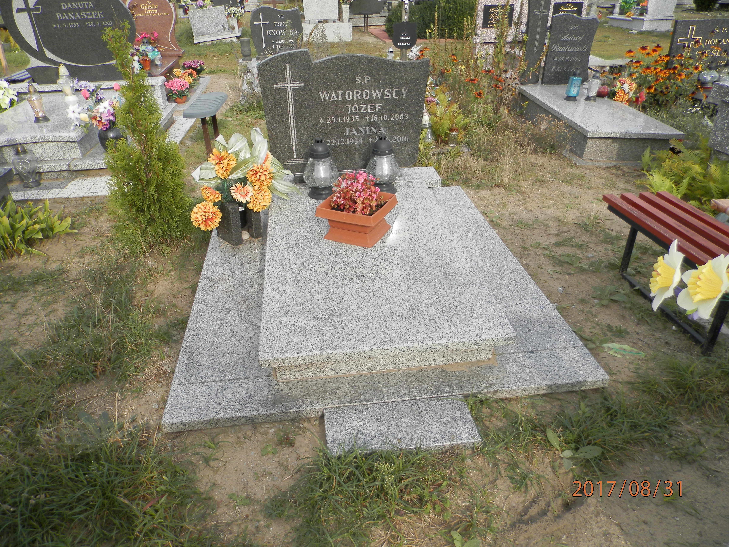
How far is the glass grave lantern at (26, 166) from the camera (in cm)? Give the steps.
Opposite edges: (19, 144), (31, 187)
Actual size ≈ 33.0 cm
Size in pixels = √((31 − 19)² + (187 − 144)²) = 45 px
Focal length ≈ 530 px
Distance from the camera = focal length × actual size / size in pixels = 530 × 33.0 / 45 = 388.7 cm
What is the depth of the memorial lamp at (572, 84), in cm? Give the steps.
Opposite edges: (578, 67), (570, 101)
Actual size ≈ 32.1 cm
Size in pixels = √((578 − 570)² + (101 − 67)²) = 35 px
Distance from the camera = focal length × actual size / size in pixels = 530 × 32.1 / 35 = 486.1 cm
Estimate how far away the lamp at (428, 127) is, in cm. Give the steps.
Opposite edges: (424, 107), (428, 142)
Actual size ≈ 29.6 cm
Size in pixels = √((428 − 424)² + (142 − 107)²) = 35 px
Distance from the camera = focal length × actual size / size in pixels = 530 × 29.6 / 35 = 448.2 cm
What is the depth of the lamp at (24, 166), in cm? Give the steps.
Opposite edges: (21, 144), (29, 188)
Actual size ≈ 32.5 cm
Size in pixels = √((29 − 21)² + (188 − 144)²) = 45 px
Distance from the camera = focal length × actual size / size in pixels = 530 × 32.5 / 45 = 382.8 cm
